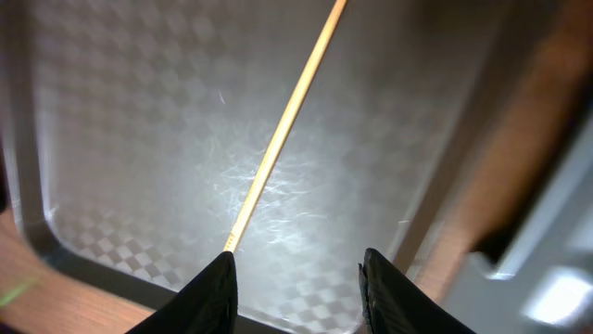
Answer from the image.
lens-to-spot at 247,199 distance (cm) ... 20.6
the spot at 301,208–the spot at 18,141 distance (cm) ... 22.1
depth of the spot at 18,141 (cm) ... 22.6
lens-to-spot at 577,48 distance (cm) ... 14.3
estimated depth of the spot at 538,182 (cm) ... 16.7
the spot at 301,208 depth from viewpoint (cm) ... 20.0
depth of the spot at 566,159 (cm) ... 14.6
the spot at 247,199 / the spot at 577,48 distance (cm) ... 19.5
